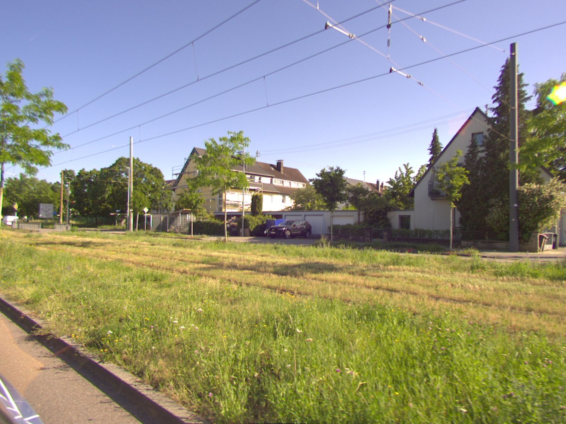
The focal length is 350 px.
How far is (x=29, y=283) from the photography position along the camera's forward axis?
7.43 m

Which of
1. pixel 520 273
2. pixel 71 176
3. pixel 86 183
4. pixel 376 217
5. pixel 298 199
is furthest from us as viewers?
pixel 71 176

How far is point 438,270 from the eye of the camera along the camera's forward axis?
10046mm

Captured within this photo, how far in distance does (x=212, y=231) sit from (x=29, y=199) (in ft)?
175

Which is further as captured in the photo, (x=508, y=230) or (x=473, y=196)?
(x=473, y=196)

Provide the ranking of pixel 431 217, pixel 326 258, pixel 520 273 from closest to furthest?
pixel 520 273, pixel 326 258, pixel 431 217

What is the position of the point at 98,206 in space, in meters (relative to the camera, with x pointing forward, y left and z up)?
(65.31, 34.06, 1.01)

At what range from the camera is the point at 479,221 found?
66.8ft

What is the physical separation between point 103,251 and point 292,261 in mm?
9455

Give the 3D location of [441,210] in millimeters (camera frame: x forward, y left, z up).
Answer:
(26335, -11833, 145)

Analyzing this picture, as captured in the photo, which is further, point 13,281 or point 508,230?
point 508,230

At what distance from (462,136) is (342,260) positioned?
1839cm

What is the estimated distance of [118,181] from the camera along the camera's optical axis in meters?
60.2

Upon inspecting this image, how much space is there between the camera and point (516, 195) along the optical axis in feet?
61.0

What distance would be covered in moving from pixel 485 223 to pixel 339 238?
974cm

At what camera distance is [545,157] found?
33.0 ft

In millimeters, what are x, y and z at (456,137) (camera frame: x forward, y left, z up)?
(25739, -12703, 5274)

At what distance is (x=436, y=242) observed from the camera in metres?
21.8

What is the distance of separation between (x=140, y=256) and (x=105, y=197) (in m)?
52.1

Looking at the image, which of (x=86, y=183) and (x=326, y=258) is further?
(x=86, y=183)

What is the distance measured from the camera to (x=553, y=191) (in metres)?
18.1

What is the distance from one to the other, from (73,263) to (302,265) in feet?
22.1

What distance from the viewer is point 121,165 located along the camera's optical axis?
62128 mm
